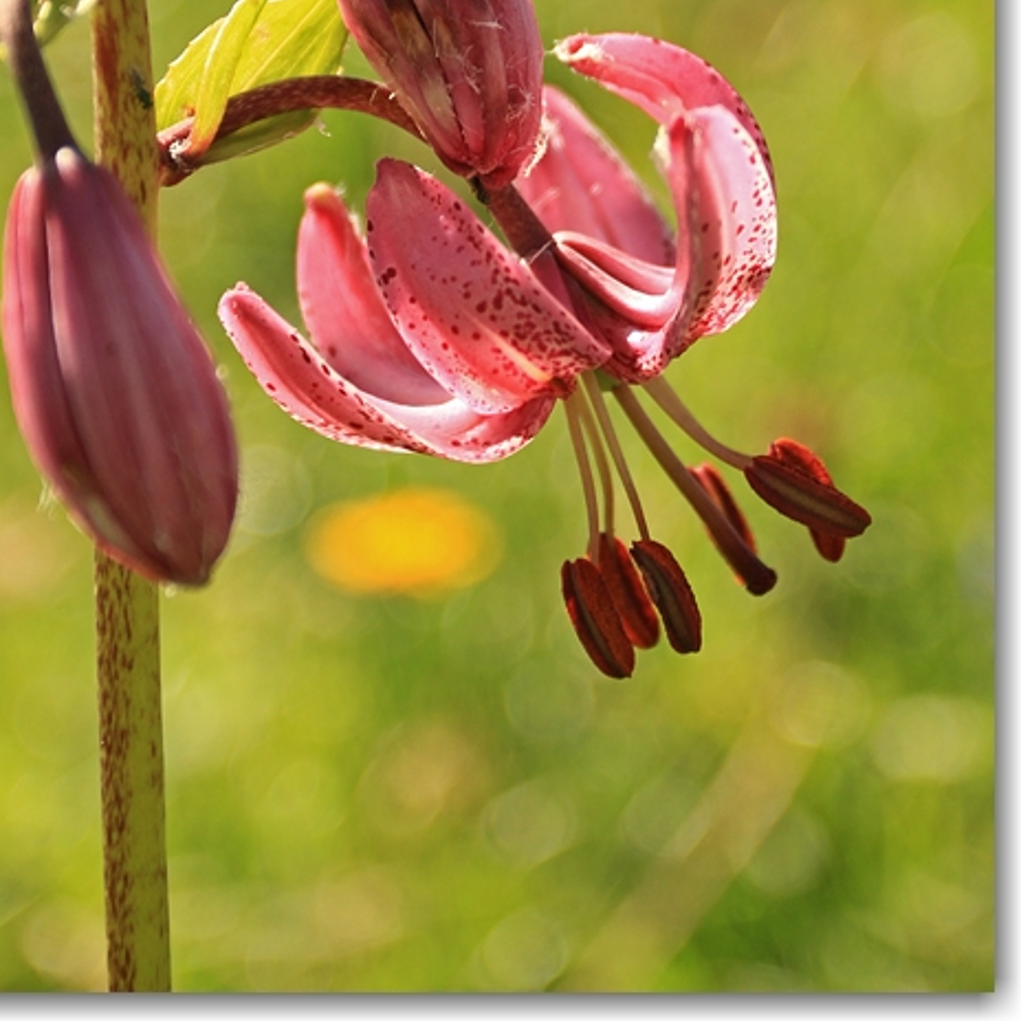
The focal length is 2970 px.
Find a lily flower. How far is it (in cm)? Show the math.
Position in the image: (560, 335)
Endpoints: (313, 190), (841, 546)
Apparent size = sqrt((841 - 313)^2 + (546 - 190)^2) = 637 px
Real size ≈ 5.1 cm
Depth = focal length * real size / apparent size = 2970 * 5.1 / 637 = 23.8 cm
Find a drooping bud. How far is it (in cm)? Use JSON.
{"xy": [104, 335], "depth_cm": 19.3}
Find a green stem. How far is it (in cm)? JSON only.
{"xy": [119, 117], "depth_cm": 21.4}
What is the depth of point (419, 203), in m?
0.224
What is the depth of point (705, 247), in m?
0.230
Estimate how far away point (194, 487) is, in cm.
19.3
